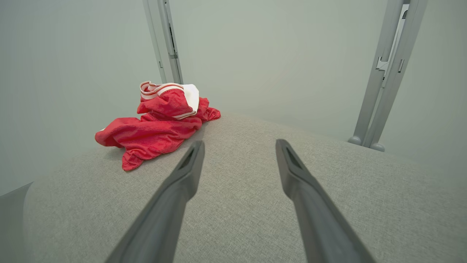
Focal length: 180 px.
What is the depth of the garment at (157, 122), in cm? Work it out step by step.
Actual span ≈ 21.3 cm
Endpoints: (123, 155), (195, 86)
Apparent span = √((195 - 123)² + (155 - 86)²) = 100 px
Distance from the camera = focal length × actual span / apparent span = 180 × 21.3 / 100 = 38.3 cm
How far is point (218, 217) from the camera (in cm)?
22.6
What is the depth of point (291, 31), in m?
0.62
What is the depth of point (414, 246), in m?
0.18
